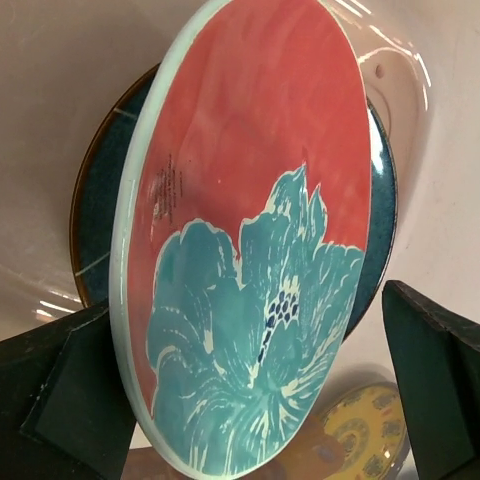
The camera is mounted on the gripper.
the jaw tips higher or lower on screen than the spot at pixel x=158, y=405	Higher
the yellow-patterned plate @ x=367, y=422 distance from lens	37 cm
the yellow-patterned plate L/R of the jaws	Right
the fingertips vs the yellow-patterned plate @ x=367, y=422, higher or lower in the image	Higher
